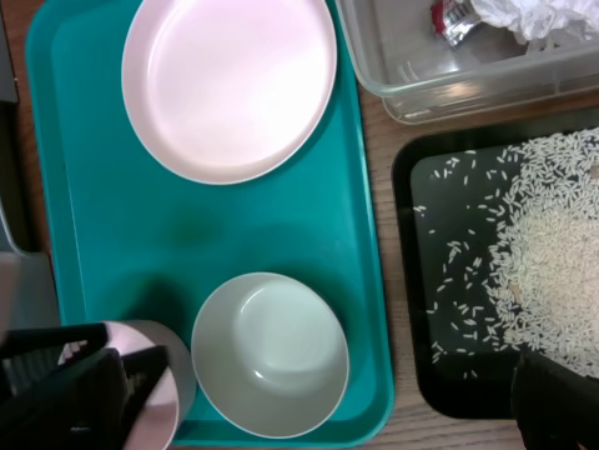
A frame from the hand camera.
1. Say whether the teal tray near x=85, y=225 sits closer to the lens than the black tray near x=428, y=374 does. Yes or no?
No.
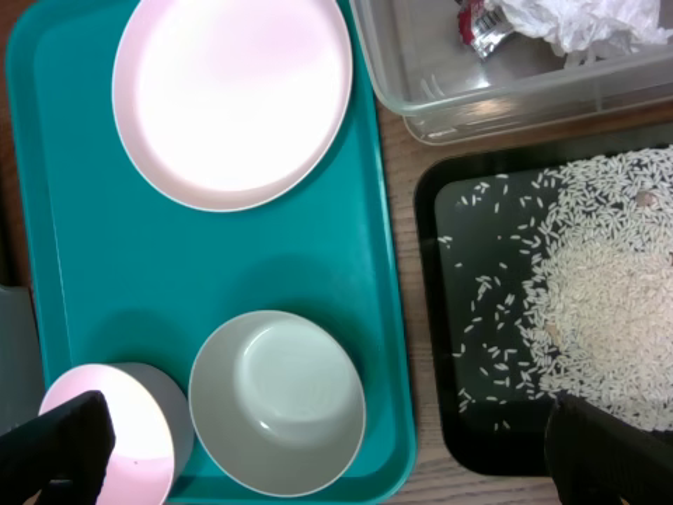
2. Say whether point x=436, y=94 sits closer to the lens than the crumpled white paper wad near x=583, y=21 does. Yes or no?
No.
